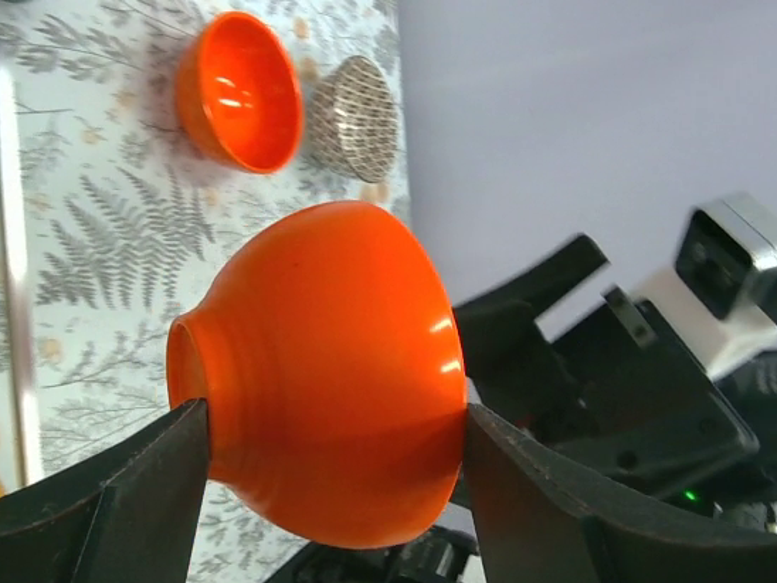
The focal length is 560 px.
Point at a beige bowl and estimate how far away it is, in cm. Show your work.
Pixel: (355, 109)
Edges: (353, 57), (353, 178)
Span in pixels = 178 - 57 = 121 px
Actual span ≈ 11.1 cm
Distance = focal length * actual span / span in pixels = 560 * 11.1 / 121 = 51.4 cm
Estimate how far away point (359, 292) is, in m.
0.141
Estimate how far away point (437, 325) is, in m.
0.138
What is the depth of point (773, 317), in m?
0.232
